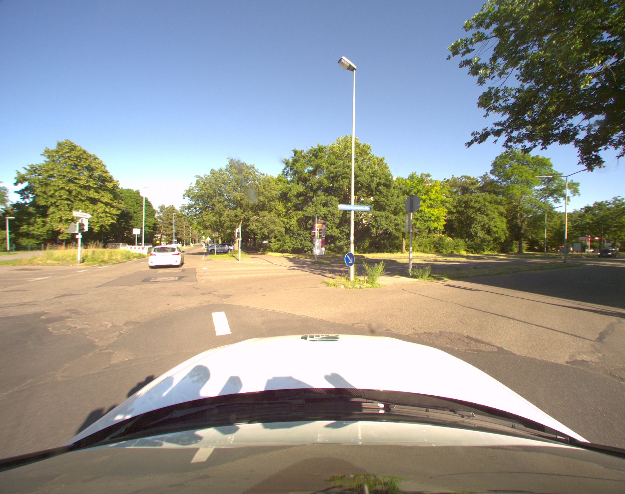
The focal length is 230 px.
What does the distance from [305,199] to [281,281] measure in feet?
129

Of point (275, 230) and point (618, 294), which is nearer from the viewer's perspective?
point (618, 294)

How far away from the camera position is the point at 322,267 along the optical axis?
55.1 feet

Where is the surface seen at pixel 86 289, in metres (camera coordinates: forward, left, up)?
(7.59, 7.47, -1.40)

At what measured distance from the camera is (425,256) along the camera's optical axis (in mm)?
34870

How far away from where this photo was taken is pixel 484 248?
45050mm

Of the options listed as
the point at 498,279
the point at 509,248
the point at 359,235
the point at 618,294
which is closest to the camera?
the point at 618,294

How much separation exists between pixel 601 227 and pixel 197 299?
88196mm

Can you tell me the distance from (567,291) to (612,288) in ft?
10.4

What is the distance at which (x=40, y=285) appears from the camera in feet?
26.3

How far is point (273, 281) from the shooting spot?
9682mm

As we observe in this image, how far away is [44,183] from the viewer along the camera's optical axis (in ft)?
120

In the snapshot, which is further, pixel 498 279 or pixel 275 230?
pixel 275 230

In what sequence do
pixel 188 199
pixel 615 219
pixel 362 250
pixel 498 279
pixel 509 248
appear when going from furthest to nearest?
pixel 615 219 > pixel 509 248 > pixel 362 250 > pixel 188 199 > pixel 498 279

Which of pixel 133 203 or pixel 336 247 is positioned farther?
pixel 133 203

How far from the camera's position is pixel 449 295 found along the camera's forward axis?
25.0 feet

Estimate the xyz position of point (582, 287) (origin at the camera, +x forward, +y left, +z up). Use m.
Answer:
(10.11, -11.50, -1.78)

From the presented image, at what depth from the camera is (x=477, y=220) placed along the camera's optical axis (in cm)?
4515

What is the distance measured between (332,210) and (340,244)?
16.0ft

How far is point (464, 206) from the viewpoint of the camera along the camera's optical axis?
157 feet

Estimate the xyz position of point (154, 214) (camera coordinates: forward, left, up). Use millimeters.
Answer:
(61407, 42733, 7988)

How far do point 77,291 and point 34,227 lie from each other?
39.2m

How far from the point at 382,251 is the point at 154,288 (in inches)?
1498
